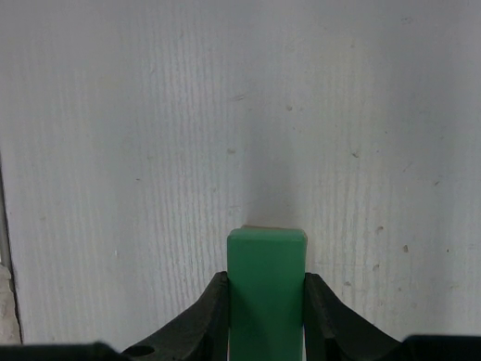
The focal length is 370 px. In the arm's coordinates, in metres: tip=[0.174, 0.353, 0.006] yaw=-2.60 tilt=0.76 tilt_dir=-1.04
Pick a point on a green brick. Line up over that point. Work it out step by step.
Green brick: pixel (265, 257)
Where the gripper would land: (270, 272)
Offset right in the picture ≈ -0.002 m
Offset up in the picture ≈ 0.008 m
Picture right, in the arm's axes = (cos(yaw), sin(yaw)) = (cos(-2.60), sin(-2.60)) = (-0.857, -0.516)
Picture up, in the arm's axes = (-sin(yaw), cos(yaw)) = (0.516, -0.857)
Move = offset right × picture right + offset up × picture up = -0.002 × (-0.857, -0.516) + 0.008 × (0.516, -0.857) = (0.006, -0.006) m
New position = tip + move = (0.174, 0.353) + (0.006, -0.006) = (0.180, 0.347) m
Distance to move = √(0.006² + (-0.006)²) = 0.008 m
Lined up to begin with (within 0.02 m)? 0.008 < 0.02, so yes
